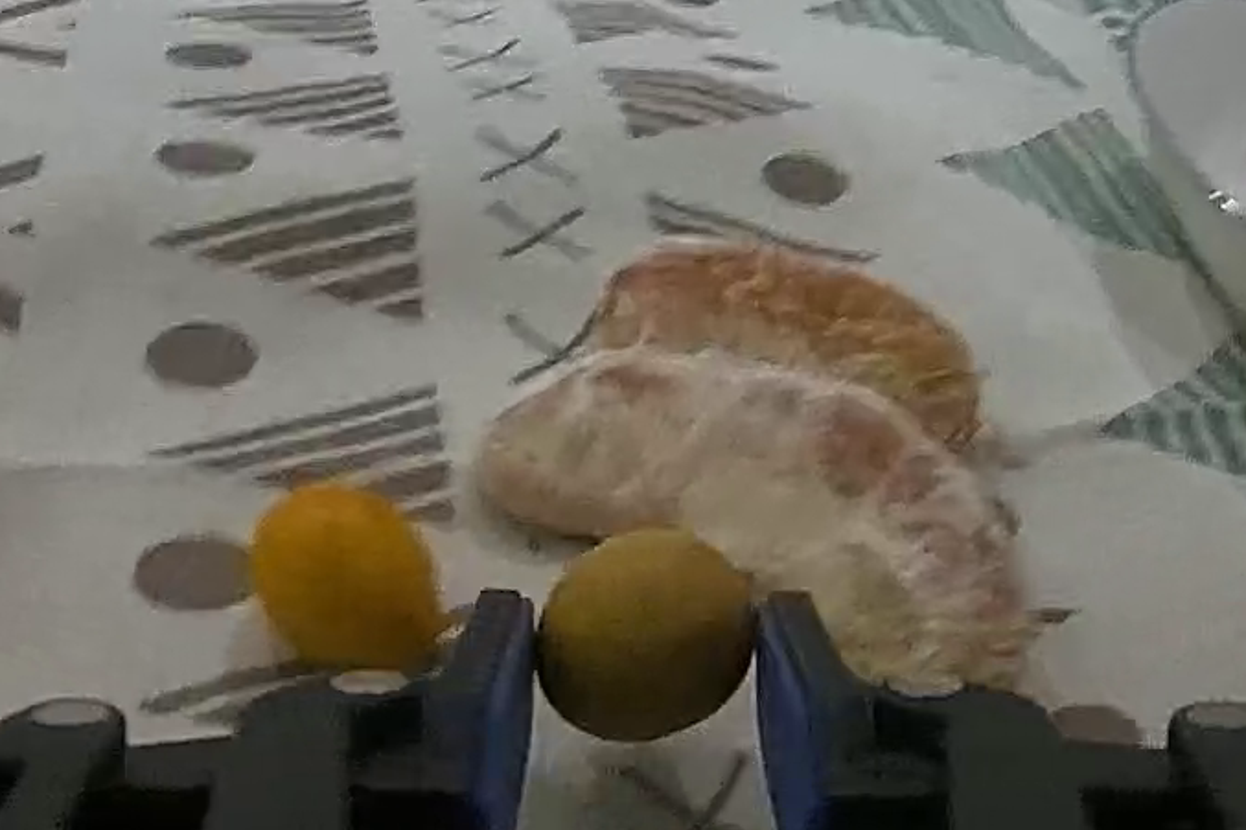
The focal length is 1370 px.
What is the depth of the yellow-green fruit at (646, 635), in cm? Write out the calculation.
Actual size ≈ 2.3 cm
Opposite edges: (646, 529), (646, 742)
Apparent size = 742 - 529 = 213 px
Depth = focal length · actual size / apparent size = 1370 · 2.3 / 213 = 14.8 cm
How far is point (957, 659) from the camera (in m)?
0.19
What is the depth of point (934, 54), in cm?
37.2
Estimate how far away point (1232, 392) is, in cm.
27.1
